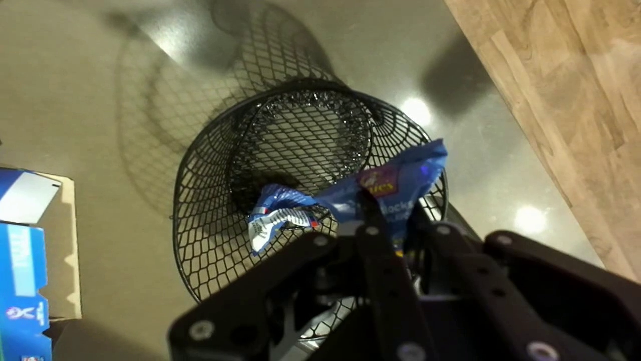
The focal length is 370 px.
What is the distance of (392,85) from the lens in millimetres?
304

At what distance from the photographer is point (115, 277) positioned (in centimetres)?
36.0

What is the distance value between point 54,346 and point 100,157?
9.28 inches

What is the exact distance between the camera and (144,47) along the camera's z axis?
26.7cm

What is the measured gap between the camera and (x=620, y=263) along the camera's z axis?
1.46 m

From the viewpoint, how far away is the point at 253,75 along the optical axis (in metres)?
0.29

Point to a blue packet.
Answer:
(275, 221)

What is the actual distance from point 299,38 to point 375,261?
22.1cm

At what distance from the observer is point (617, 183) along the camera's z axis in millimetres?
1264

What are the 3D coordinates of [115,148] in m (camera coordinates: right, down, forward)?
(-0.168, -0.027, 0.300)

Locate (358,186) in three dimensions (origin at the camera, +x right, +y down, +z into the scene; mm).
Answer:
(16, 2, 164)

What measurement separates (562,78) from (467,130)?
96.7 cm

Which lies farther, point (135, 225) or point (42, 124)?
point (135, 225)

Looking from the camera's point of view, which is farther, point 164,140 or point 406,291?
point 164,140

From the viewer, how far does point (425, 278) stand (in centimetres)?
12.9

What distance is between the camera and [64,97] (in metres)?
0.28

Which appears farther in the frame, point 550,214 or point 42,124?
point 550,214

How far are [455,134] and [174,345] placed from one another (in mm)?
306
